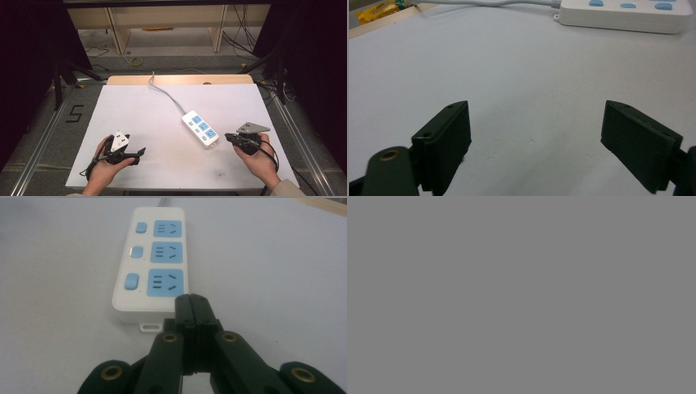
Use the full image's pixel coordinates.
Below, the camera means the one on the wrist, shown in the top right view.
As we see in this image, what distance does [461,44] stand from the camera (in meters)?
0.275

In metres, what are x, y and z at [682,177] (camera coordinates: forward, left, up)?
(0.062, -0.056, -0.028)

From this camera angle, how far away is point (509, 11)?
324 mm

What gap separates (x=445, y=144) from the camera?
0.228 ft

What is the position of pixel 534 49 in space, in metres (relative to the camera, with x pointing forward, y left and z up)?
(0.252, -0.017, 0.069)

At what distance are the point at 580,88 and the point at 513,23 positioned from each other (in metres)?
0.172

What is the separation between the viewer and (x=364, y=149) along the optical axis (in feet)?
0.586

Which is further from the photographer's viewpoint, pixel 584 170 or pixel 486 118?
pixel 486 118

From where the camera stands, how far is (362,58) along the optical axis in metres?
0.276

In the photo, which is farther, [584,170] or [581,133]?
[581,133]

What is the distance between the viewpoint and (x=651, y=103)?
182mm

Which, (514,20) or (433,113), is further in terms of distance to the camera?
(514,20)

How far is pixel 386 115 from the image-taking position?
0.203 m

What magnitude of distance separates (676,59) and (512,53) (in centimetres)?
20.7

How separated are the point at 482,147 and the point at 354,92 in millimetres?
199

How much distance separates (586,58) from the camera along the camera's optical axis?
0.232 meters

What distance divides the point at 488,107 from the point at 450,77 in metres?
0.077
